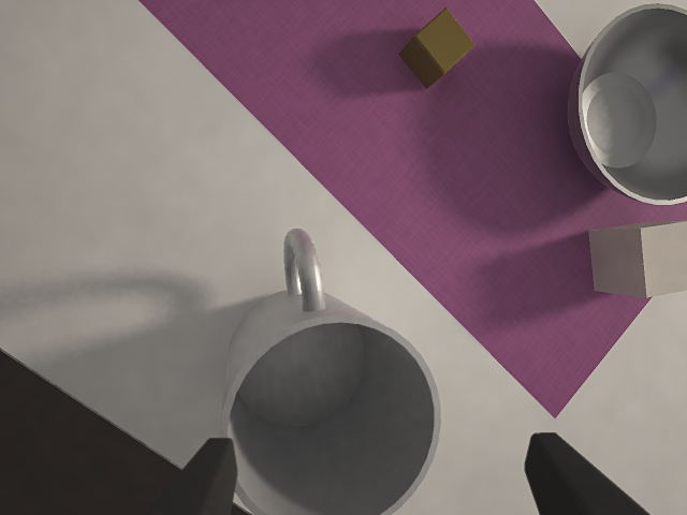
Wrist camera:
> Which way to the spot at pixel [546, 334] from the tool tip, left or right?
right
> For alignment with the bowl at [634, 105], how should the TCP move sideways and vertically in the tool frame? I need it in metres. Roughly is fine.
right: 0.21 meters, up: 0.05 meters
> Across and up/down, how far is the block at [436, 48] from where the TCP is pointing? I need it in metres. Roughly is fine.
right: 0.05 meters, up: 0.09 meters
